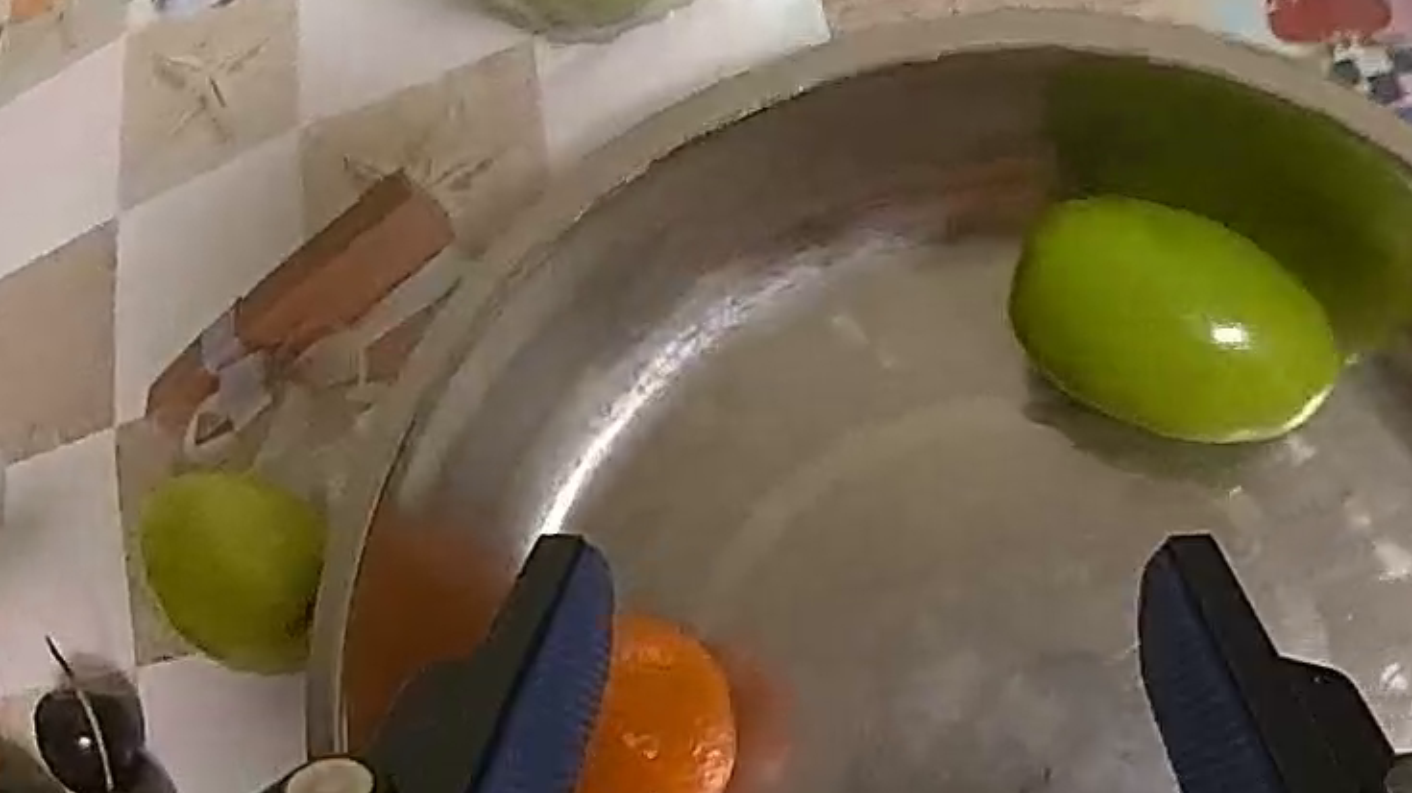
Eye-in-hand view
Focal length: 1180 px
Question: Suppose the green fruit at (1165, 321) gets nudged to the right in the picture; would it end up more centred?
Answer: No.

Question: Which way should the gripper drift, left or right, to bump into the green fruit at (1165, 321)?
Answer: Right.

